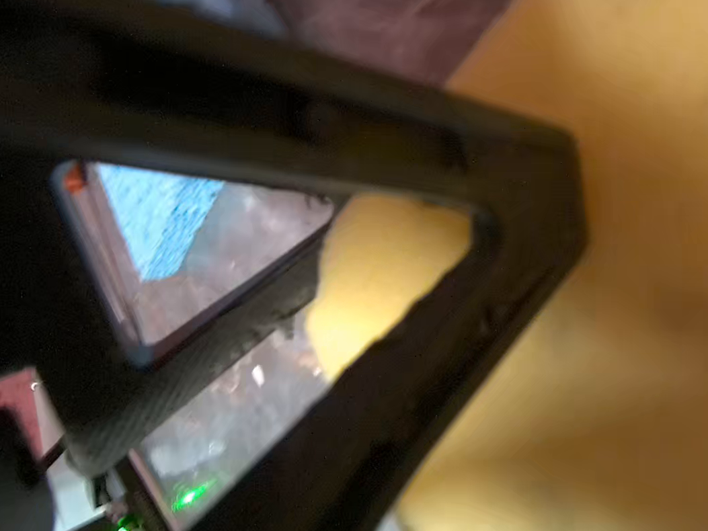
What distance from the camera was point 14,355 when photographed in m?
0.086

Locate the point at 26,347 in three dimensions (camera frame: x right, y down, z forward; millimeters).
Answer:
(-53, 13, 87)

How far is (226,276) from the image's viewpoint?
0.569ft

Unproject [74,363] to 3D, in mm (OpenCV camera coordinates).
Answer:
(-47, 16, 89)

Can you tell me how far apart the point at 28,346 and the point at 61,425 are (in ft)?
0.047

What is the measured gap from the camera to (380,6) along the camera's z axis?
96 mm

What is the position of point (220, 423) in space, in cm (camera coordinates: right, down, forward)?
(-5.3, 6.2, 20.3)

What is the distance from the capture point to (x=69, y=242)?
8.7cm

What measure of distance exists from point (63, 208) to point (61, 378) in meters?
0.027

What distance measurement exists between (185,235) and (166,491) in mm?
173

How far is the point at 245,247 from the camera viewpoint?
0.521 ft

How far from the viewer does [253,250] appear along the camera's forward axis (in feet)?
0.510

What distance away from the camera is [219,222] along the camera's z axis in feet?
0.557

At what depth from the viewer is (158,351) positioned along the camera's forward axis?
0.322 feet

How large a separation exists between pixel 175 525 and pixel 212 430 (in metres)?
0.109

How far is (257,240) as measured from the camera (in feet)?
0.500
